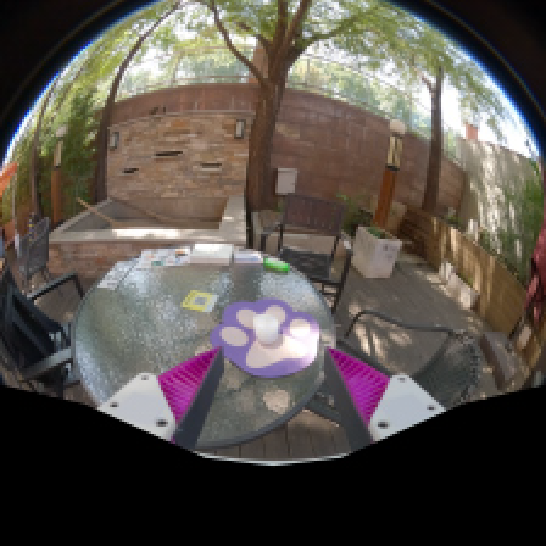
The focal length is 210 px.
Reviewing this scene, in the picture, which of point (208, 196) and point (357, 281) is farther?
point (208, 196)

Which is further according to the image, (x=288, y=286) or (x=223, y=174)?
(x=223, y=174)

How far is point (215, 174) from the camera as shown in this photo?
3.01 m

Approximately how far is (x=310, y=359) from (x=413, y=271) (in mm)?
3104

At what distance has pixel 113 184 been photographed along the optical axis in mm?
2723

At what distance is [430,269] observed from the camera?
2996mm

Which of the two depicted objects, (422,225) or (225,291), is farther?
(422,225)

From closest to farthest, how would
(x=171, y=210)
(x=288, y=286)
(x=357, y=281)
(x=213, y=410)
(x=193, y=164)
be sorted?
1. (x=213, y=410)
2. (x=288, y=286)
3. (x=357, y=281)
4. (x=193, y=164)
5. (x=171, y=210)

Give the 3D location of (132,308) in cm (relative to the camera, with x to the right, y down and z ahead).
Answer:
(-39.6, 10.2, 49.9)

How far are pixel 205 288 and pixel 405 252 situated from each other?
395.9 centimetres

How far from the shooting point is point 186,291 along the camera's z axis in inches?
23.81

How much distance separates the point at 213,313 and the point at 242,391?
0.24m

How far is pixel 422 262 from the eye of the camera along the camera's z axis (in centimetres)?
319.3

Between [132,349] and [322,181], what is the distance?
12.583 feet

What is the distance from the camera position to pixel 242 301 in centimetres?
60.5

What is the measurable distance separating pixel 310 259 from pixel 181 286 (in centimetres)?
114.9

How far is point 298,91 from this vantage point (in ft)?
8.45

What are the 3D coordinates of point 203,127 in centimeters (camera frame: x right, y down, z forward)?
(-107.1, -221.2, 258.1)

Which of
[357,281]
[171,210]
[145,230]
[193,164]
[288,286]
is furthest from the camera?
[171,210]

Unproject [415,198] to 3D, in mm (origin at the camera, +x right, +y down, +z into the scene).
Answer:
(3255, -1687, 3861)

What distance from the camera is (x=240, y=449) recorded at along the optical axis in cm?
75.7

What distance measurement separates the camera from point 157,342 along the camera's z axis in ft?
1.39

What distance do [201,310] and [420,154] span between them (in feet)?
16.99
